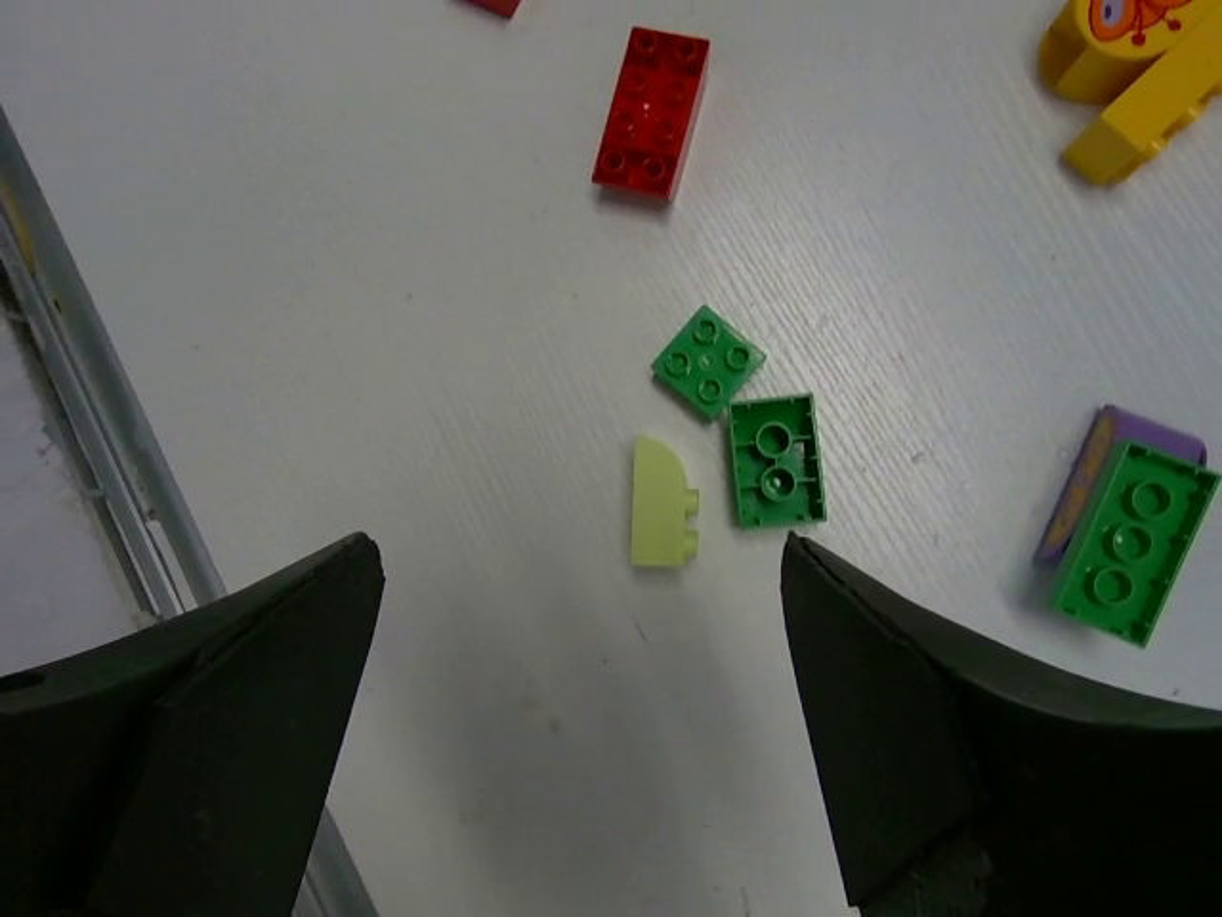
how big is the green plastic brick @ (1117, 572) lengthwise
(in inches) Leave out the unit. 2.5
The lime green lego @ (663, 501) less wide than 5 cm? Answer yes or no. Yes.
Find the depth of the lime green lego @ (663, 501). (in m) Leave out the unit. 0.272
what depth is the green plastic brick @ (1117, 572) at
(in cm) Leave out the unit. 25.1
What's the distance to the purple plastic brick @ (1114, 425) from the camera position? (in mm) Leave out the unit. 264
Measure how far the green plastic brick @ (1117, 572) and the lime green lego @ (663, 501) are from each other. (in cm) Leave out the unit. 15.6
